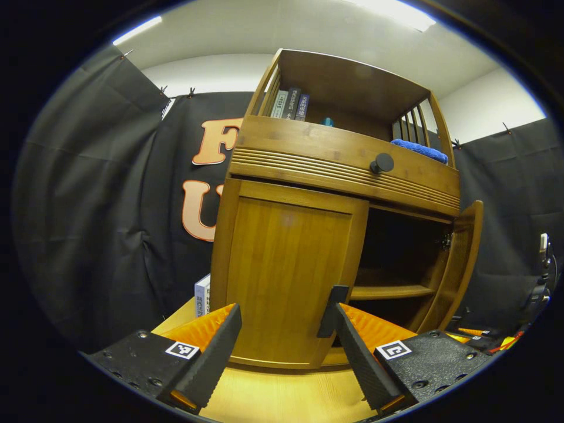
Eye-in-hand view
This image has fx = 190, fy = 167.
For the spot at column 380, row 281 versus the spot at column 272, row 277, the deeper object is the spot at column 380, row 281.
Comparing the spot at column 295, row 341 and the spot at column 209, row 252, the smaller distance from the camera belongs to the spot at column 295, row 341.
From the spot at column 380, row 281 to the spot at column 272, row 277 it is 33.6 cm.
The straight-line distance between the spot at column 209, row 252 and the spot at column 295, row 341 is 64.7 cm.
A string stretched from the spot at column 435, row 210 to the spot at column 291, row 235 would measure 32.9 cm.
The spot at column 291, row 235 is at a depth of 32.7 cm.
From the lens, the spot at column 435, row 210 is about 31.9 cm away.
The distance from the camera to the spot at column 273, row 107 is 51.3 cm.
